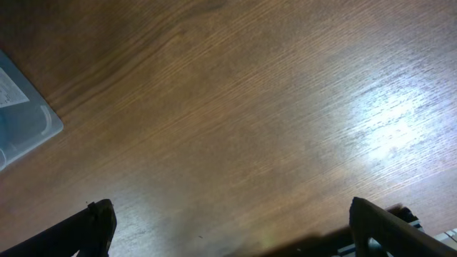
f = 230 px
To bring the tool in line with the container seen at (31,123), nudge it left.
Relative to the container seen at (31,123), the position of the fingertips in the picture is lower.
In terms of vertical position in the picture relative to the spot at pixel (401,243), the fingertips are further up.
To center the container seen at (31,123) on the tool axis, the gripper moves 0.225 meters left and 0.034 meters down.
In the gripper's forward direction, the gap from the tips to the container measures 0.168 meters.
